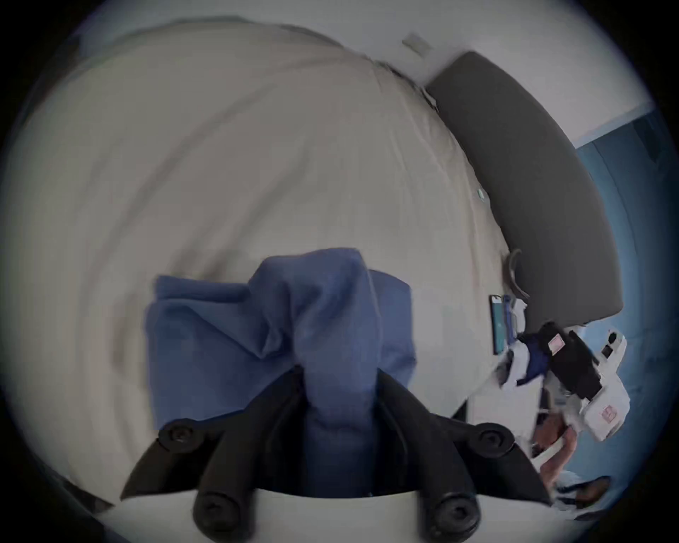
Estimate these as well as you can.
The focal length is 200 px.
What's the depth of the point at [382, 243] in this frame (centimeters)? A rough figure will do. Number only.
25

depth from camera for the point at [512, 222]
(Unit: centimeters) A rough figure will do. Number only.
60

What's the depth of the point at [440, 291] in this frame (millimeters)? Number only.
297

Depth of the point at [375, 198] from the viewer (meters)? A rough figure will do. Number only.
0.27

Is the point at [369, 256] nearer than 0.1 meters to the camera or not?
No

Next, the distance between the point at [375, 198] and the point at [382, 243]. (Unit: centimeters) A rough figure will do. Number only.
7

